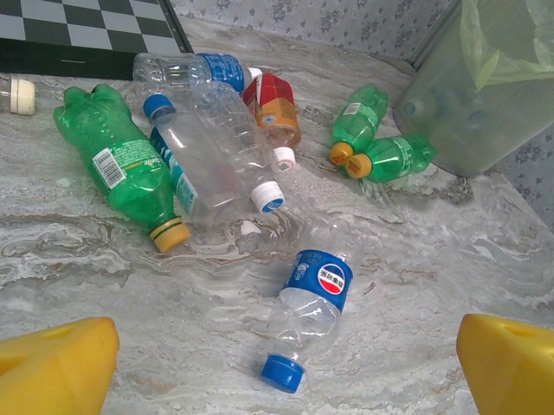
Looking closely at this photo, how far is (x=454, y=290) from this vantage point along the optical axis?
424 millimetres

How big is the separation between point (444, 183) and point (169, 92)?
45.0 cm

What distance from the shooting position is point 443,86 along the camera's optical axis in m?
0.53

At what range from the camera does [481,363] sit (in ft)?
0.27

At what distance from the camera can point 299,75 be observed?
0.59 metres

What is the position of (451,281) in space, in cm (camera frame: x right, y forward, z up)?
(21.8, 43.2, -9.4)

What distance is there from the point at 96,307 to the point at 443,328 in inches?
13.91

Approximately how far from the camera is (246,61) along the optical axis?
0.55 m

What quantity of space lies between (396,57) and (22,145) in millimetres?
810

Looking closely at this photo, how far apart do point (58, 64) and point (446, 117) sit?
1.749 feet

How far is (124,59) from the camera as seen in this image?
0.39m

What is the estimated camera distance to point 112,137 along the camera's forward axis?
0.928ft

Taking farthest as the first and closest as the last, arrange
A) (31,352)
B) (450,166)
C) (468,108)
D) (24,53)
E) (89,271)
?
(450,166), (468,108), (24,53), (89,271), (31,352)

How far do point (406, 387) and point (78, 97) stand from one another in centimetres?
39.7

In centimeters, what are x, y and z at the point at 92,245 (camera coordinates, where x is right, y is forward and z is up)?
(-16.0, 28.6, -3.2)

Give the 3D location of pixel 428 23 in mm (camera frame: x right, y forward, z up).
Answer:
(359, 816, 448)

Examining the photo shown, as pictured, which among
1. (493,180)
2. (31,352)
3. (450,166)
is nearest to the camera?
(31,352)

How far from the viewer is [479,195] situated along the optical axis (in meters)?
0.59

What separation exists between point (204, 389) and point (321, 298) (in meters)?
0.11

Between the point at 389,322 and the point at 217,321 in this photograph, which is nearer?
the point at 217,321

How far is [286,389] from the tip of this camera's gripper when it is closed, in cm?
19.6

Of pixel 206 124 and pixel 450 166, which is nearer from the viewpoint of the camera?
pixel 206 124

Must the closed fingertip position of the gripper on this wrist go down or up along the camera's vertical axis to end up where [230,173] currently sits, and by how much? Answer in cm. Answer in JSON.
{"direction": "up", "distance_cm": 6.8}

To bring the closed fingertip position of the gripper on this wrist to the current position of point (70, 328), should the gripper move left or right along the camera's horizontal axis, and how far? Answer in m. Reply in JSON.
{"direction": "left", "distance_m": 0.053}

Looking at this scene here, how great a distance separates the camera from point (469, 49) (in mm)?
473

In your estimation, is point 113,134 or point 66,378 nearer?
point 66,378

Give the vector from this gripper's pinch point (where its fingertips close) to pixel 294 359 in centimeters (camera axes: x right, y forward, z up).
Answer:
(1.0, 19.1, -9.2)
